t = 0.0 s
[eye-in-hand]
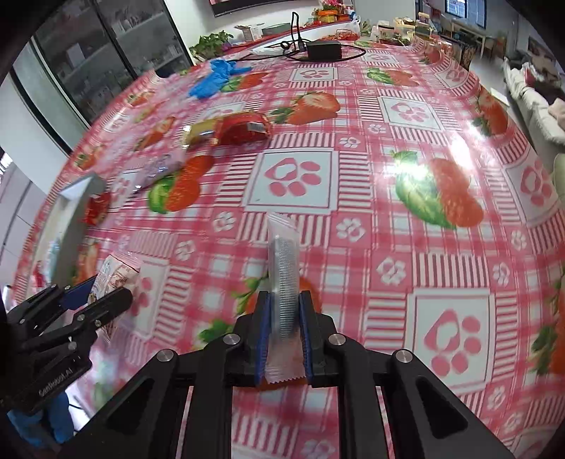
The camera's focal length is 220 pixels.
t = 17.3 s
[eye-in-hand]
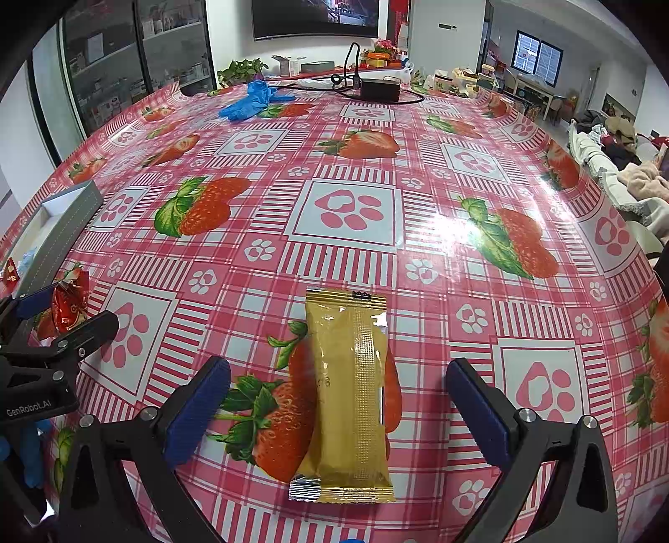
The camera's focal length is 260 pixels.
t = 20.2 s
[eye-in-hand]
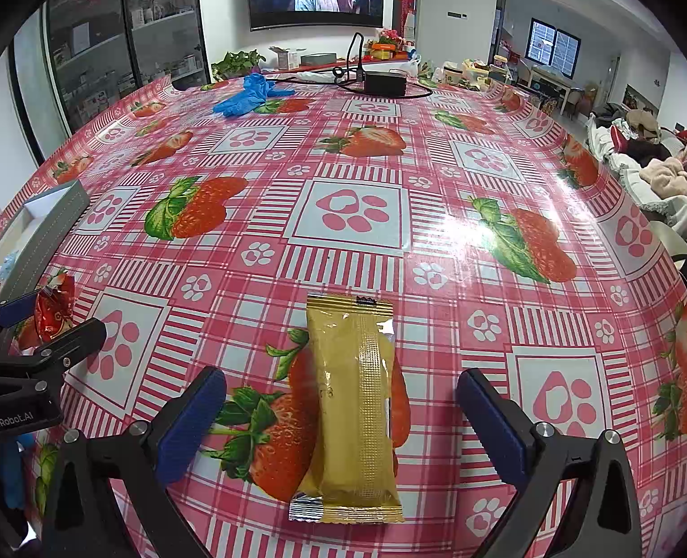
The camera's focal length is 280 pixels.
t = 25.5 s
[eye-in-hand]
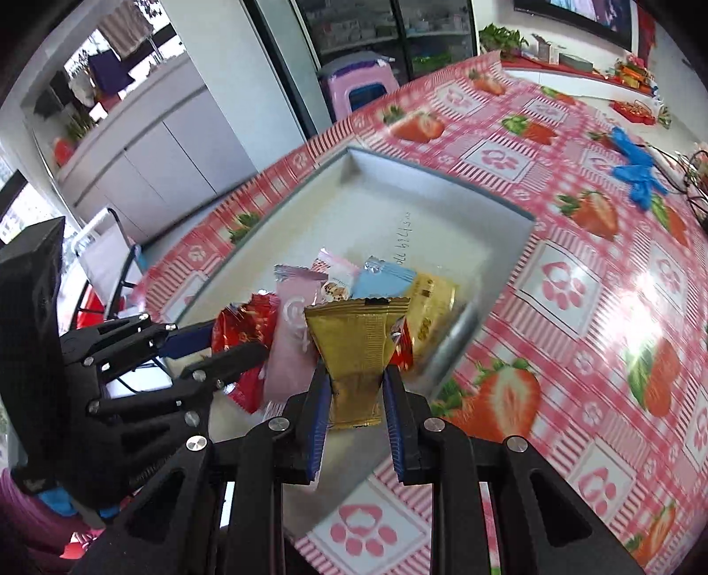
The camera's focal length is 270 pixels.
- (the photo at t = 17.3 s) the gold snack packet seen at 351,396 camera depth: 9.0 centimeters.
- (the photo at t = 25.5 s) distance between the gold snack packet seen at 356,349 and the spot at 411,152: 27.8 centimeters.
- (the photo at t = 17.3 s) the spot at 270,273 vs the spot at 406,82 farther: The spot at 406,82.
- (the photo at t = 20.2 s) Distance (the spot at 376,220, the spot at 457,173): 10.7 centimeters.
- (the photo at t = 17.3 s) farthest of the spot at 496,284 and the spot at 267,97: The spot at 267,97.
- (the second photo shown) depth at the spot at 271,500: 7.7 centimeters.
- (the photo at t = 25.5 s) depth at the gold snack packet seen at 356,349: 11.3 centimeters.
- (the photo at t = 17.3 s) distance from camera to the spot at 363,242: 15.5 centimeters.
